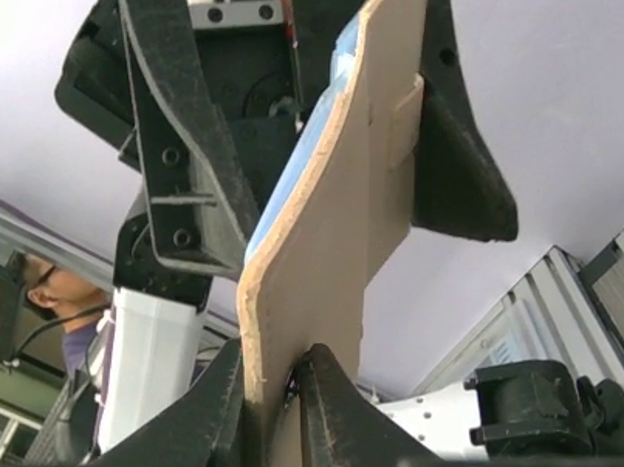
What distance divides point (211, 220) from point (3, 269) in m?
0.454

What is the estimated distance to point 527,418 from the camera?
44.7 centimetres

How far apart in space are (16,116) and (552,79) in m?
0.535

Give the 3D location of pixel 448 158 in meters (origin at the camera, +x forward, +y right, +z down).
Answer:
(0.223, 0.044, -0.024)

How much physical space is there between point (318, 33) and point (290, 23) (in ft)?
0.037

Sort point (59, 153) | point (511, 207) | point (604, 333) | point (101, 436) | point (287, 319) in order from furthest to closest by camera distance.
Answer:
1. point (59, 153)
2. point (604, 333)
3. point (101, 436)
4. point (511, 207)
5. point (287, 319)

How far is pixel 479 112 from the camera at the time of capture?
0.689m

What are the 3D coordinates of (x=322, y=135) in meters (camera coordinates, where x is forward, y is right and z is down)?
(0.141, 0.002, -0.020)

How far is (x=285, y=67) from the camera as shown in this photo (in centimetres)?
26.4

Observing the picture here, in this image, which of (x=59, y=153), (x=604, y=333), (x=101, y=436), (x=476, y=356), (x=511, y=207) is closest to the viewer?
(x=511, y=207)

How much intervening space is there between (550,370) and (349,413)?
0.416 m

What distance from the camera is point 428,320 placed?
0.821 meters

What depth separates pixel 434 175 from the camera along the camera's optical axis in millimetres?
232

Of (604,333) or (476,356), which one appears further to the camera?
(476,356)

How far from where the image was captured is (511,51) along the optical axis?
0.657 meters

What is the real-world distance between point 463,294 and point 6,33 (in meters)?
0.563

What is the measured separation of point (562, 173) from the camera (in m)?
0.721

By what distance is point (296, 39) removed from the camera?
255mm

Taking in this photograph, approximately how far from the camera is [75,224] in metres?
0.738

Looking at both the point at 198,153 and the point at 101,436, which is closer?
the point at 198,153

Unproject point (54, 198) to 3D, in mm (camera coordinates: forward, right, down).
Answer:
(722, -280, -38)

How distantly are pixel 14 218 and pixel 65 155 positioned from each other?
3.93 inches

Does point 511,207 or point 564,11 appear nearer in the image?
point 511,207
